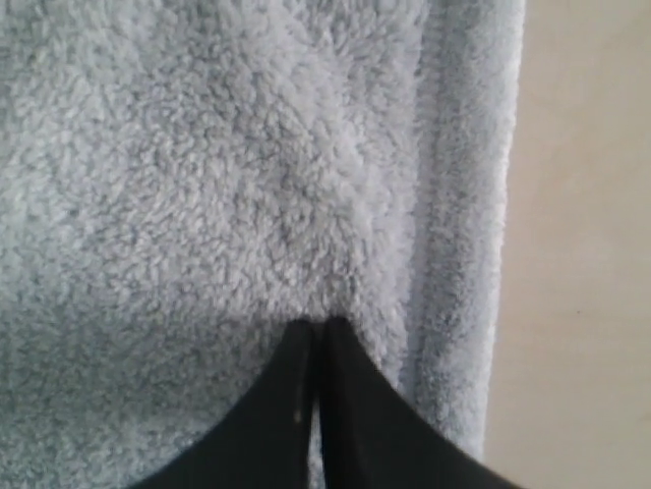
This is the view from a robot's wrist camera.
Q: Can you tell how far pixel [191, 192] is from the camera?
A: 11.3 cm
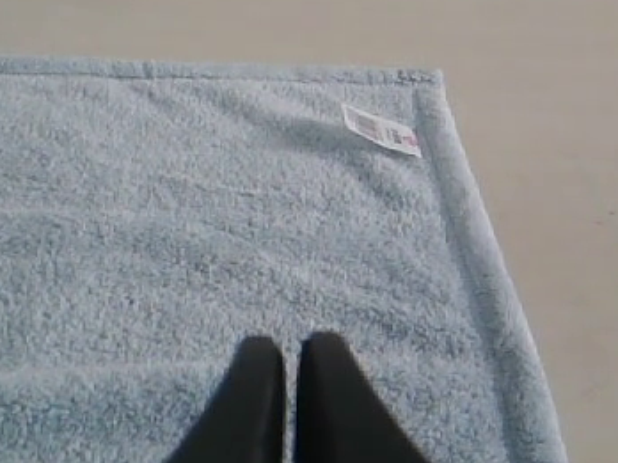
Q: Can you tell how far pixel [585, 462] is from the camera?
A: 32.4 cm
